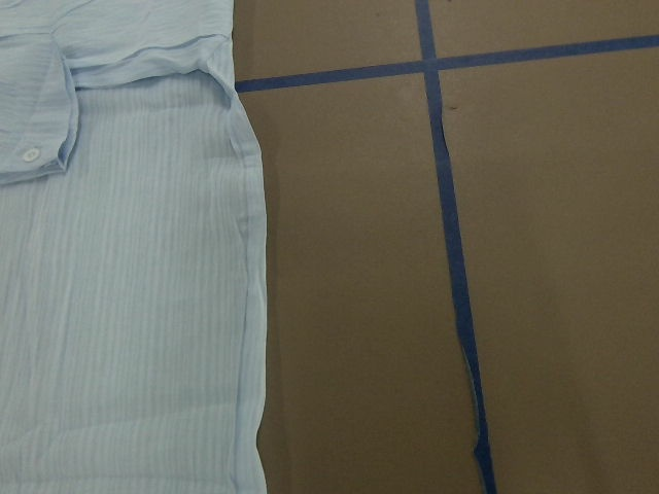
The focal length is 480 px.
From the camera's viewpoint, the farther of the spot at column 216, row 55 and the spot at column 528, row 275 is the spot at column 216, row 55.
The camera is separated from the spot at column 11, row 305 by 31.4 centimetres.
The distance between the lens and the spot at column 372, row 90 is 33.9 centimetres.
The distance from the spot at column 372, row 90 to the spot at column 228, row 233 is 14.4 centimetres.
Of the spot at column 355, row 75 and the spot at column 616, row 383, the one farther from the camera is the spot at column 355, row 75.
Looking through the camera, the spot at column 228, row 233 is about 31.4 centimetres away.
